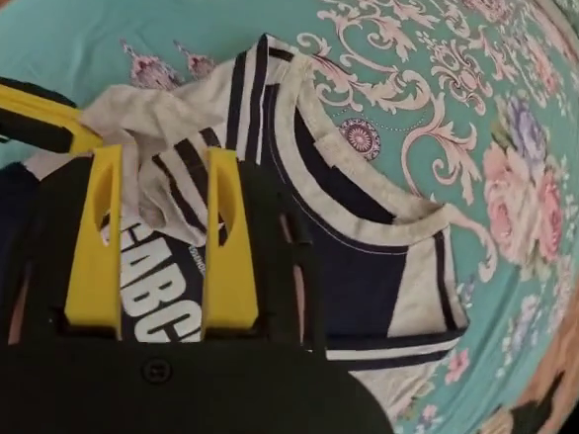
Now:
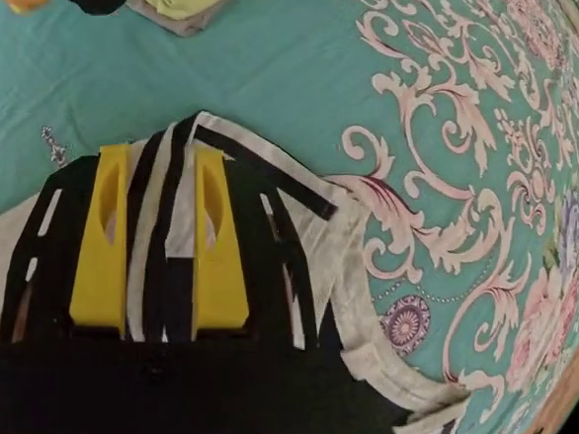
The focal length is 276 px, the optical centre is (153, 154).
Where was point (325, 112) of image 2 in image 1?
[286, 26]
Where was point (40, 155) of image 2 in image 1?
[114, 52]
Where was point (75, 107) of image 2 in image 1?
[138, 28]
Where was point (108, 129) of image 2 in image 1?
[159, 36]
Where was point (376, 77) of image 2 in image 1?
[320, 12]
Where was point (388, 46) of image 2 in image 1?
out of view
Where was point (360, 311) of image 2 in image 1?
[321, 122]
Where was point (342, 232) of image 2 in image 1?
[295, 67]
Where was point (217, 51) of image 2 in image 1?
[224, 1]
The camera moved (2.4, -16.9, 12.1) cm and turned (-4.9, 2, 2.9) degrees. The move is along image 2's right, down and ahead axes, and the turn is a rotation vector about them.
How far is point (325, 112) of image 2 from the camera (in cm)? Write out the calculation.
Same point in image 1: (286, 26)
Lens distortion: too large to triangulate
Depth by eye: about 18.4 cm
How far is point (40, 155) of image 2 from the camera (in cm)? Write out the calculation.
Same point in image 1: (114, 52)
Lens distortion: too large to triangulate
Depth by eye: about 22.9 cm
